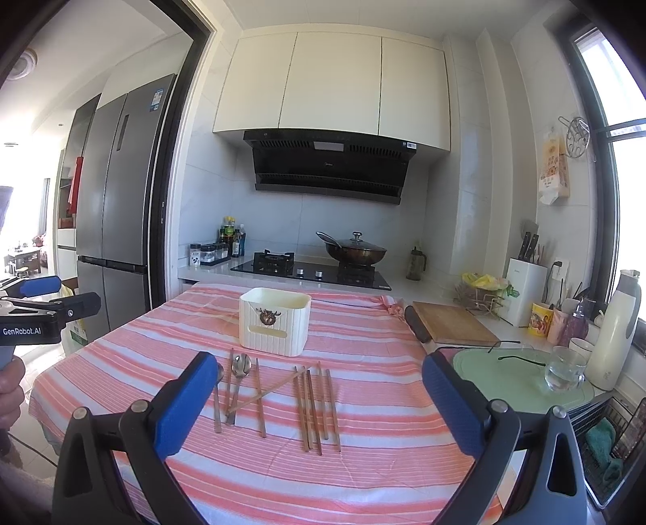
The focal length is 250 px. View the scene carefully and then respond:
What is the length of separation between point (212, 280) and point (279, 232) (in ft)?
2.160

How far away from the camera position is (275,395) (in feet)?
1.406

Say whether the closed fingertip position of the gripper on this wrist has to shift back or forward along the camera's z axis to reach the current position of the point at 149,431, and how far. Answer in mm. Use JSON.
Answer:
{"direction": "back", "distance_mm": 72}

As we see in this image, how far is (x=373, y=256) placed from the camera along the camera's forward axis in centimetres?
118.4

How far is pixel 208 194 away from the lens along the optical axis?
124.0 centimetres

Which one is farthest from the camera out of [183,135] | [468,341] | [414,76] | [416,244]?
[416,244]

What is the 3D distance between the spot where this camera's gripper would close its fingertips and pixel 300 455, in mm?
275

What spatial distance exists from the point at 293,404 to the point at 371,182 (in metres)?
1.261

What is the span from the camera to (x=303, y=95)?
102.6cm

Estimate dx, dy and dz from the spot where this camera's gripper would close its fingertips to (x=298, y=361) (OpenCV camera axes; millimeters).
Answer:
(-47, 156, 430)

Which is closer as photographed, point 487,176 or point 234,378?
point 234,378

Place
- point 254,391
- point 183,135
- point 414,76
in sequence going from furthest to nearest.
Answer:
point 414,76, point 183,135, point 254,391

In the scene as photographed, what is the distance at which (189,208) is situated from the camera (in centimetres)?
107.8

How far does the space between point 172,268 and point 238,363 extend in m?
0.773

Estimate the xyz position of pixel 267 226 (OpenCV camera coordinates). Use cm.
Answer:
(-33.8, -34.3, 157.7)

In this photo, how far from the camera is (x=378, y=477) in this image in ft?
0.844

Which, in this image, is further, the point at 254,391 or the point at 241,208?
the point at 241,208

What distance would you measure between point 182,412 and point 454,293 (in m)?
1.196

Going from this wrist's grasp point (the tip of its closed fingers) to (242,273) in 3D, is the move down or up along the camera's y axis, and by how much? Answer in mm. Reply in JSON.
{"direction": "up", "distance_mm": 64}

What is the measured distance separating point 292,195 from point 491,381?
4.794 ft

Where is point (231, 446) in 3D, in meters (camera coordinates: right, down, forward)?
(-0.128, 0.244, 0.287)

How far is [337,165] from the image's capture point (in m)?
1.294

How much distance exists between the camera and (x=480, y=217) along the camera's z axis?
964 mm

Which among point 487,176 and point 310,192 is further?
point 310,192

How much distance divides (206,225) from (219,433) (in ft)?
3.963

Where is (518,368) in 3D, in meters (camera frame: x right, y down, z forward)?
(0.447, 0.201, 0.392)

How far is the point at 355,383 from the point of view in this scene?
491mm
